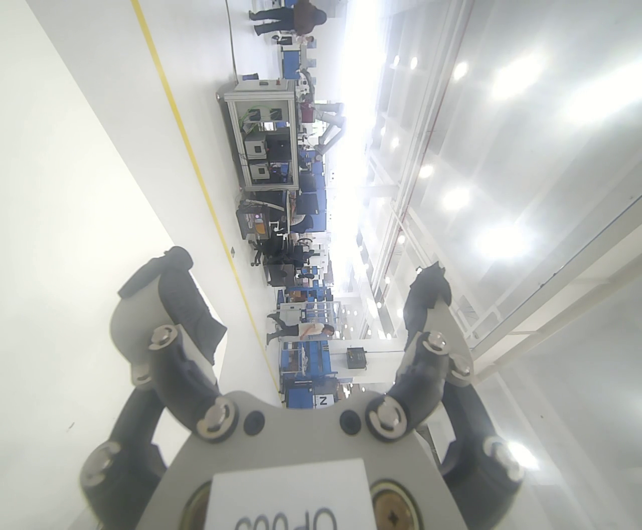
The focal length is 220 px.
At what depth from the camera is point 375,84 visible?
241.47 inches

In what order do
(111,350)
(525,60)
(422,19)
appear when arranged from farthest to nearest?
(422,19) > (525,60) > (111,350)

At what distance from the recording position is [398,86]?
596.2cm

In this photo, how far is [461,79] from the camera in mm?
4624

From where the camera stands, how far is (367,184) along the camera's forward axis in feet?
22.582

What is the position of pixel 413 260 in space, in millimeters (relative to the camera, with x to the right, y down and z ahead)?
(3113, -89, 6658)

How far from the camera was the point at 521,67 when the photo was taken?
3.570m

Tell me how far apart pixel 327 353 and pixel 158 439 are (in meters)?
6.682

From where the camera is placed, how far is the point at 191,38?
201.2 centimetres

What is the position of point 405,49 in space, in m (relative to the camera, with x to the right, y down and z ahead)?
(2.414, -5.322, 5.572)

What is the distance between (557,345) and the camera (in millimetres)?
3938

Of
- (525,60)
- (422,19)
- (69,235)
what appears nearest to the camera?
(69,235)

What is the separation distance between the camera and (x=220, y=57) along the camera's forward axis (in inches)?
103.56

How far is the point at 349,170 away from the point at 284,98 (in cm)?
431.4

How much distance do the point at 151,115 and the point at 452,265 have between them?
20.477 feet

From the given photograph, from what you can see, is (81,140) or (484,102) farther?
(484,102)

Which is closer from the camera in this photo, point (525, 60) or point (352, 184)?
point (525, 60)

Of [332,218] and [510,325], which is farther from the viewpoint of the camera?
[332,218]

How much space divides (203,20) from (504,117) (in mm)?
4792

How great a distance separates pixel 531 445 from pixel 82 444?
6.892 metres

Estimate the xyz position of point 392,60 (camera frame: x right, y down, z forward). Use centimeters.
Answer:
(220.8, -533.3, 588.8)

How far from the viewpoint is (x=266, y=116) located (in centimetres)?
278.7

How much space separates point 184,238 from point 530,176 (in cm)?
516.8
